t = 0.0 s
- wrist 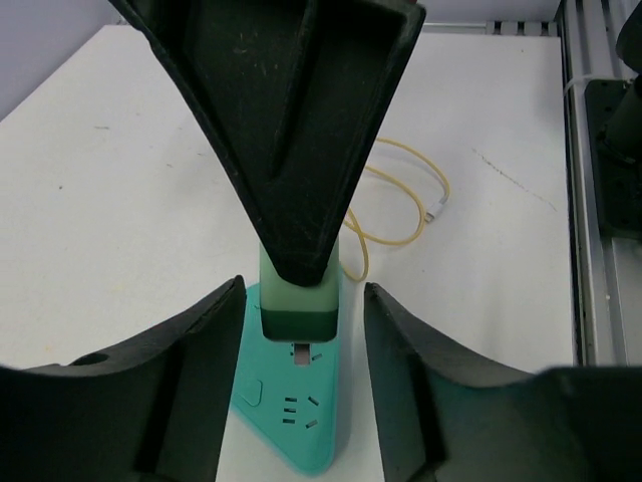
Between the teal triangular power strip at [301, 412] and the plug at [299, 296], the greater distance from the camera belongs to the teal triangular power strip.
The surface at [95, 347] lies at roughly 32 cm from the camera.
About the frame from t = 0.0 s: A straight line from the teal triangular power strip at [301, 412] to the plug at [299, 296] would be 15 cm long.
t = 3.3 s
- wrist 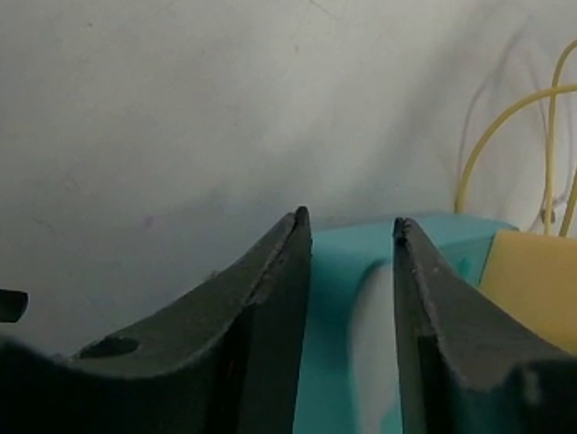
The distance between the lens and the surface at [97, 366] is 7 cm.
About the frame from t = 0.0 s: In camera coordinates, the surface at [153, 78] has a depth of 55 cm.
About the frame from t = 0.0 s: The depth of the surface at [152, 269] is 36 cm.
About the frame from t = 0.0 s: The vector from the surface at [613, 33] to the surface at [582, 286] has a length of 36 cm.
